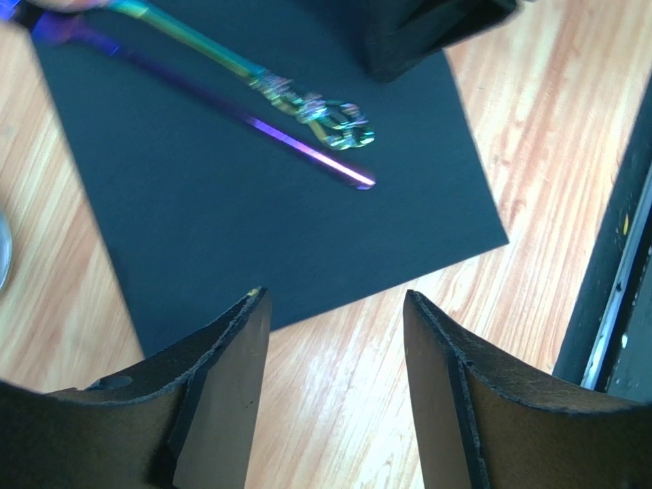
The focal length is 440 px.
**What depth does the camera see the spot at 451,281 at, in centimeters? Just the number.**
24.5

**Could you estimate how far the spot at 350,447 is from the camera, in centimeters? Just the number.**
23.2

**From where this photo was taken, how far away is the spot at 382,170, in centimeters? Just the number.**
23.7

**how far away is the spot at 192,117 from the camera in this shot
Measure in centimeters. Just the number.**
21.9

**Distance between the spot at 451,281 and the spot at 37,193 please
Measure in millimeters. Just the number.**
212

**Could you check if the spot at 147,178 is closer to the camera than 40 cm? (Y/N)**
Y

